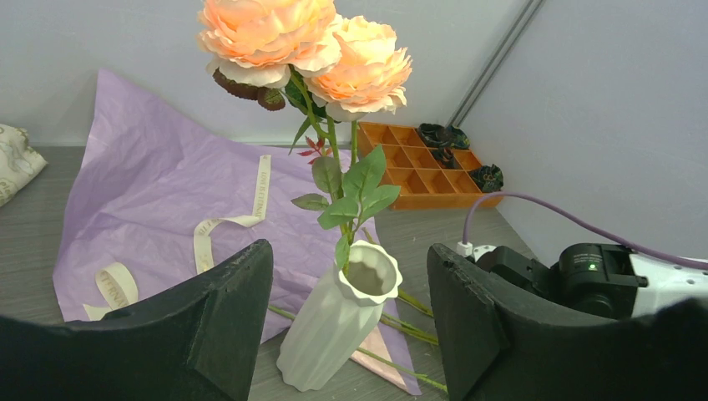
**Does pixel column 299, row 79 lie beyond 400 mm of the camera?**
no

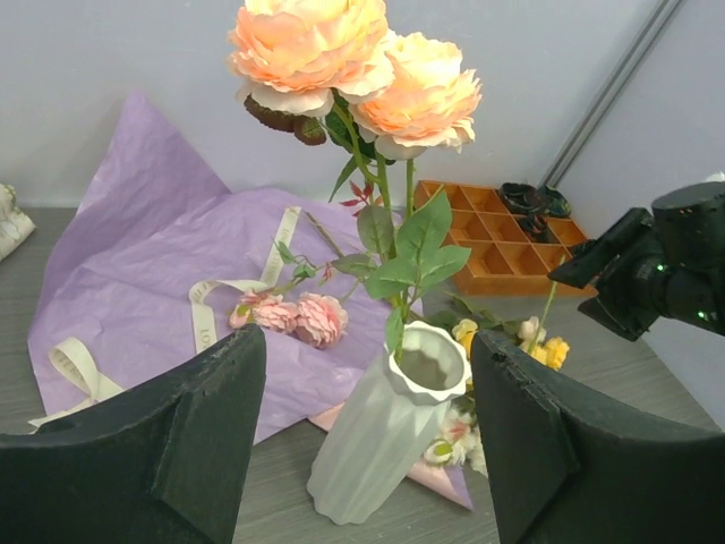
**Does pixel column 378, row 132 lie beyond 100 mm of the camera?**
yes

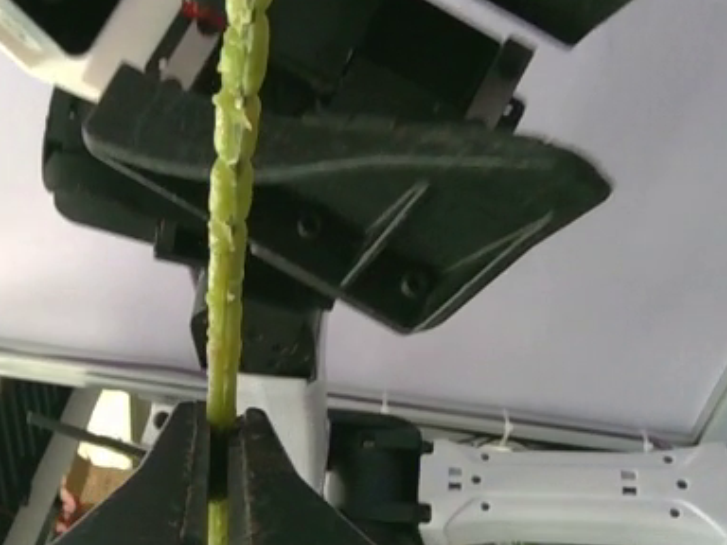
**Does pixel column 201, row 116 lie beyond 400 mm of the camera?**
no

